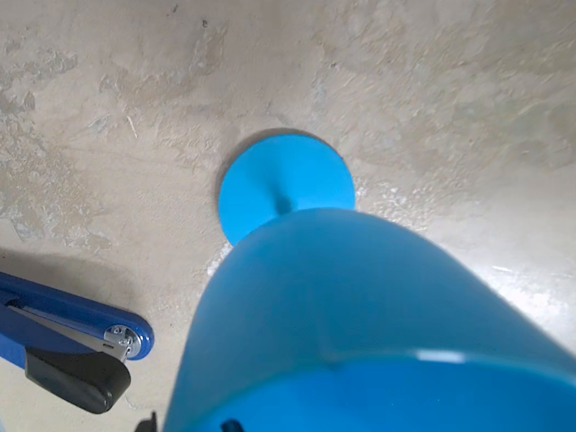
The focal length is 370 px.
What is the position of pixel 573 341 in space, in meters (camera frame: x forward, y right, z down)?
(0.258, 0.157, 0.069)

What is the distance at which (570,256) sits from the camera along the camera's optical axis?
0.783 ft

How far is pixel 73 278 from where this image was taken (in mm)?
236

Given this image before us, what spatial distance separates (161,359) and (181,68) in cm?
19.4

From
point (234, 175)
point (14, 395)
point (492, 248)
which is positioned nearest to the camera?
point (234, 175)

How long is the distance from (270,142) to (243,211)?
3.9cm

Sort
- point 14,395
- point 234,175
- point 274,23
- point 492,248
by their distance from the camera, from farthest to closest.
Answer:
1. point 14,395
2. point 492,248
3. point 234,175
4. point 274,23

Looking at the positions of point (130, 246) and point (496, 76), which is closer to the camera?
point (496, 76)

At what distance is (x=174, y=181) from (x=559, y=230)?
8.07 inches

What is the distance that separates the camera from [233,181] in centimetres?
21.1

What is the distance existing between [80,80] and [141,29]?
0.04 meters

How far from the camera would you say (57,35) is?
0.592ft

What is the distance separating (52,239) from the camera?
22.4 centimetres

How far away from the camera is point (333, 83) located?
19.9 centimetres

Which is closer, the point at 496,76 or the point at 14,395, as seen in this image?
the point at 496,76

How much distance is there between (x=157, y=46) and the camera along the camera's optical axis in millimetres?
186

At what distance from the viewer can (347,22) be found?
0.623ft

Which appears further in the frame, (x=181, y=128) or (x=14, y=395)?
(x=14, y=395)

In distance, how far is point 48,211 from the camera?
216mm

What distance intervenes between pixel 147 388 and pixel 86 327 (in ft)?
0.25

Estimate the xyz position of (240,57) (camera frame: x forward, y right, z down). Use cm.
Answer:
(19.2, -2.6, -7.6)

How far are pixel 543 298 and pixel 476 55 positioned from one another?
0.13 metres

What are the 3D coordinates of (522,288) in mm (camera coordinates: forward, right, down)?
(245, 125, 39)
